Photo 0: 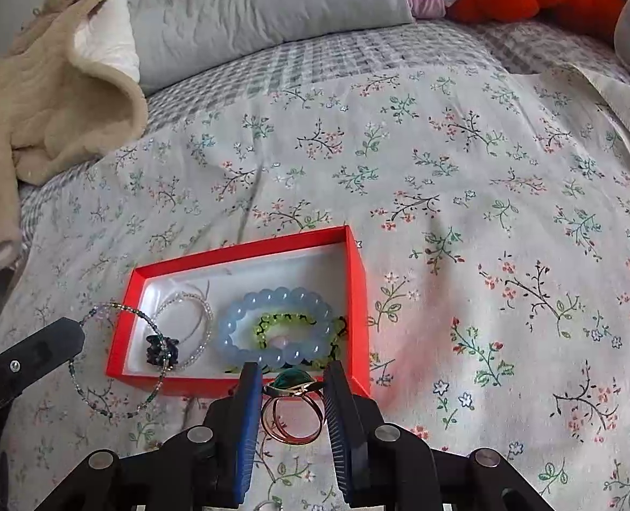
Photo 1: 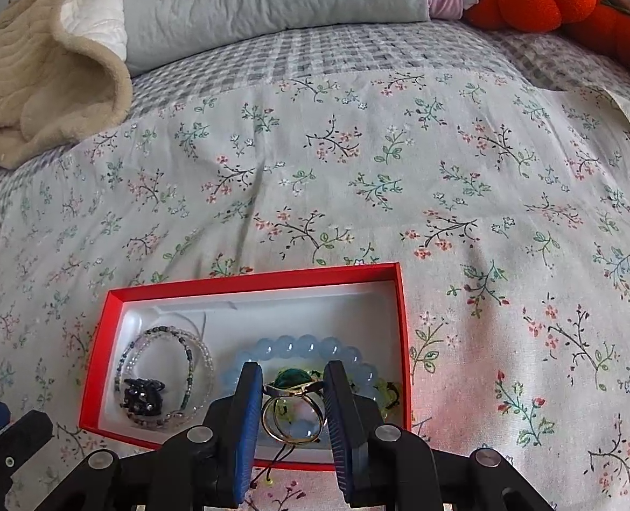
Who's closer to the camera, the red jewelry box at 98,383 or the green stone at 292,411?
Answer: The green stone.
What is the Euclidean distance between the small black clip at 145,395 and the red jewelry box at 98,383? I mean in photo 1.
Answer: Approximately 4.0 centimeters.
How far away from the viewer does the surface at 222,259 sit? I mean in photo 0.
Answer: Approximately 22.7 centimeters.
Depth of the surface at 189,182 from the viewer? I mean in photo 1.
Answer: Approximately 33.5 centimeters.
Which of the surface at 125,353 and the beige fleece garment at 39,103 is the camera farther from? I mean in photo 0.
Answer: The beige fleece garment at 39,103.
